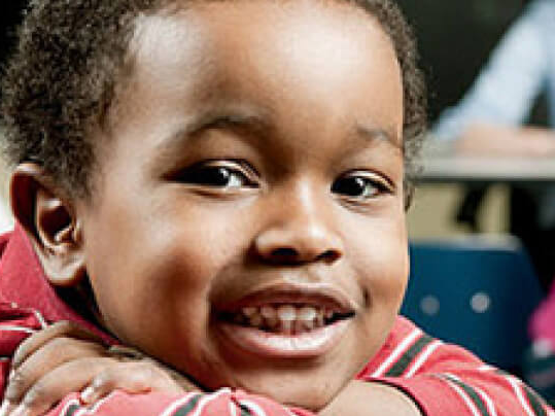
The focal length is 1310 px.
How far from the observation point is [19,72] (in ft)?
2.55

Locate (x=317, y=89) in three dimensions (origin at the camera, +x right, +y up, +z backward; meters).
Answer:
(0.02, 0.06, -0.65)

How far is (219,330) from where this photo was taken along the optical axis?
2.17 feet

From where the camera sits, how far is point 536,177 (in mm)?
3206

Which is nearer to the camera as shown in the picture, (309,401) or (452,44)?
(309,401)

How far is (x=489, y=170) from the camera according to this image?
3.33 meters

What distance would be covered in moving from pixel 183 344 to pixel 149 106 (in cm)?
12

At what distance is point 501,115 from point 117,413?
3432 millimetres

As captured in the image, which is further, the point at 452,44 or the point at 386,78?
the point at 452,44

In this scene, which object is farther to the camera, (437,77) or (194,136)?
(437,77)

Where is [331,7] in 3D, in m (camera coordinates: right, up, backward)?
(0.03, 0.10, -0.68)

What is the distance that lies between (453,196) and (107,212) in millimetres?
3810

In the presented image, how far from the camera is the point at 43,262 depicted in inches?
28.9

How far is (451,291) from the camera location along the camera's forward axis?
1975 millimetres

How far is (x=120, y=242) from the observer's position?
67 cm

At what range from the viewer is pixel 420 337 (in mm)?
837

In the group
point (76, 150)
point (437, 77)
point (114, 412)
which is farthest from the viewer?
point (437, 77)

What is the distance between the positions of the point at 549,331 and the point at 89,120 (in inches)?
60.0

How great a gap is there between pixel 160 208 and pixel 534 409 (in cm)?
27

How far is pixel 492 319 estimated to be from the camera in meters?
2.01

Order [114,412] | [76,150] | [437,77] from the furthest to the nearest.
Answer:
[437,77] → [76,150] → [114,412]

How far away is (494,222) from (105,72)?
380 centimetres

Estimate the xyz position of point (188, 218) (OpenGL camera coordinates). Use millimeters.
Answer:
(-44, -5, -648)
